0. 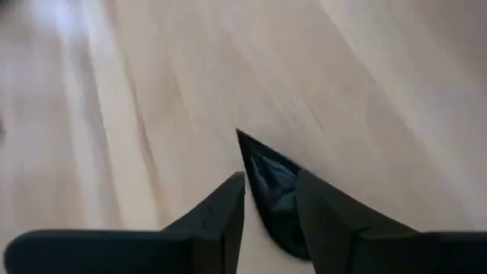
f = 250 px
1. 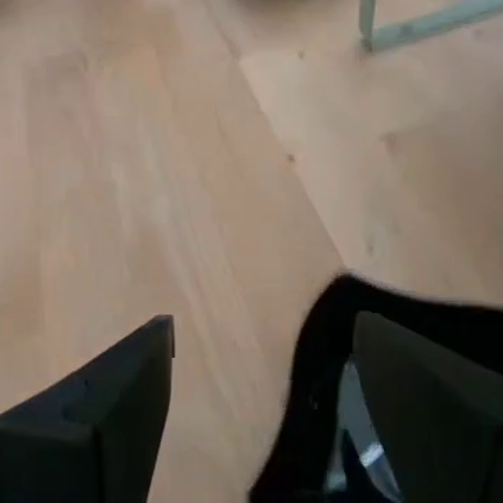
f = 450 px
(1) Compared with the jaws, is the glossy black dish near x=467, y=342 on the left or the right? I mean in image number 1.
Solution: Right.
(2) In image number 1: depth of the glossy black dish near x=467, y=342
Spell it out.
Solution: One hundred seventy millimetres.
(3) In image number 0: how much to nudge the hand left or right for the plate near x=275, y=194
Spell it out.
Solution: Right: eleven millimetres.
